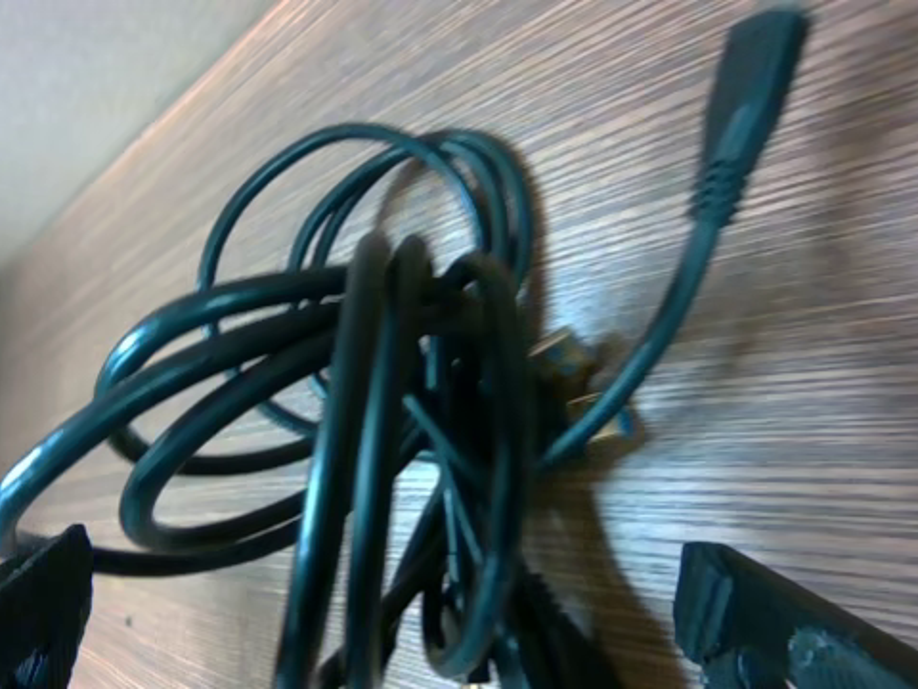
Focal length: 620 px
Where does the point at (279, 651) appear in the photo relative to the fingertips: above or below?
below

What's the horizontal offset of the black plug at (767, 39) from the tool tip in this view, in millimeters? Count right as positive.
67

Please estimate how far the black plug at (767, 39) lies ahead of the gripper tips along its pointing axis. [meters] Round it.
0.05

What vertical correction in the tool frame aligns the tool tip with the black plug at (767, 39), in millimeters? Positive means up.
75

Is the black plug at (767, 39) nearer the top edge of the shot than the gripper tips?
yes

